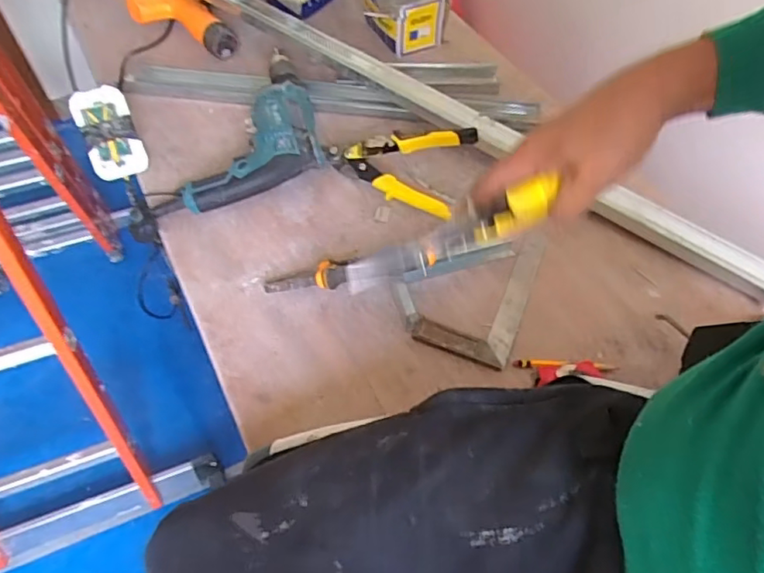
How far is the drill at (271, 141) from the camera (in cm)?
77.7
